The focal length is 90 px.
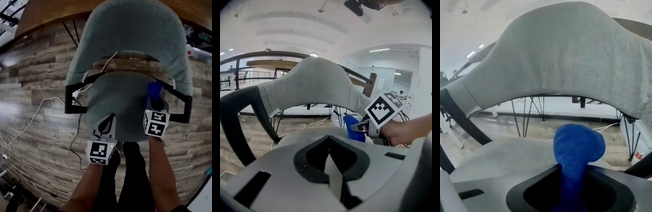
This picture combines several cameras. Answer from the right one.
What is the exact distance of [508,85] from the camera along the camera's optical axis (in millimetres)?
288

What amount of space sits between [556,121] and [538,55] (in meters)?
0.877

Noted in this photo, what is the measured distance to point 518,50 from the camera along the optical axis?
0.828ft

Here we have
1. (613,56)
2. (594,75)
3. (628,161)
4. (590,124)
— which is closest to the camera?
(613,56)

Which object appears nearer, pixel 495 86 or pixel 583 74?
pixel 583 74

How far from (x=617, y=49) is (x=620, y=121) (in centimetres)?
89.1

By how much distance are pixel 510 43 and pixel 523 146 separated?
282 millimetres

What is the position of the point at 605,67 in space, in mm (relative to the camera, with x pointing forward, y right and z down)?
(145, 106, -78)

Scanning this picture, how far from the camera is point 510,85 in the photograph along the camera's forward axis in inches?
11.33

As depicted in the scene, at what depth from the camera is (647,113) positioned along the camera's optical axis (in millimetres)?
77

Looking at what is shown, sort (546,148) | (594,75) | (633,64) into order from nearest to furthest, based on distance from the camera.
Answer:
(633,64)
(594,75)
(546,148)

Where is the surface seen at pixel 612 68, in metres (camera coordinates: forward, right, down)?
(0.132, 0.112, -0.072)

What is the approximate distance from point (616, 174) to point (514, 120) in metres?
1.342

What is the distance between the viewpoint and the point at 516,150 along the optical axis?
0.217 m

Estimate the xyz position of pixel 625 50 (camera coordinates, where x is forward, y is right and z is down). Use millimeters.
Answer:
(101, 115, -95)

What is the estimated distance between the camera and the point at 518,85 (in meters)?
0.288

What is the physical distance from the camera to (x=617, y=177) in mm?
46

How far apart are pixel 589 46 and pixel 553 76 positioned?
113 mm

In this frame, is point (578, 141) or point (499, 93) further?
point (499, 93)

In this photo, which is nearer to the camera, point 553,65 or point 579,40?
point 579,40

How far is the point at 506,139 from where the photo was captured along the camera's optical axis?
0.274 m

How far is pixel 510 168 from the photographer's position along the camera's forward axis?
169 mm

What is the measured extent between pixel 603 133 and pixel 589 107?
380 millimetres
